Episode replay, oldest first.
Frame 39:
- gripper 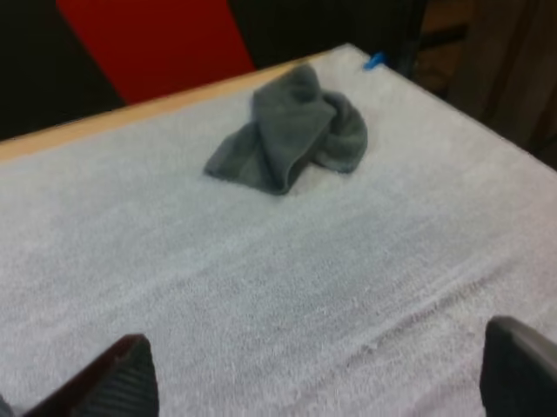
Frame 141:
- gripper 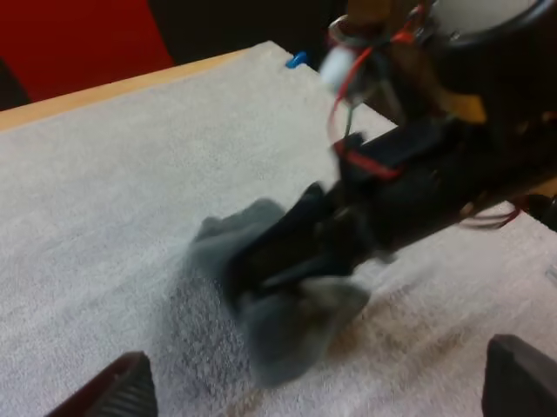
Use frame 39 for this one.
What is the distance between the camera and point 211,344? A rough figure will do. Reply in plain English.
Approximately 47 cm.

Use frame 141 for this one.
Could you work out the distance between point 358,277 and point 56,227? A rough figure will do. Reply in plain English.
~30 cm

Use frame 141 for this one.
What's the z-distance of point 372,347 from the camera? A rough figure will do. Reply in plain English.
Roughly 48 cm.

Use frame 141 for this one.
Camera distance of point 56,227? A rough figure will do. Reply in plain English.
It's about 51 cm away.

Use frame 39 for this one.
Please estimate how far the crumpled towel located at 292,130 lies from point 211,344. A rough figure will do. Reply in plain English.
Looks like 31 cm.

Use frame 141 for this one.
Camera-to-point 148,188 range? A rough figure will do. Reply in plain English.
Somewhere near 57 cm.

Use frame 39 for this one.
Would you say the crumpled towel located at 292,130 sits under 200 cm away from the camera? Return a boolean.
true

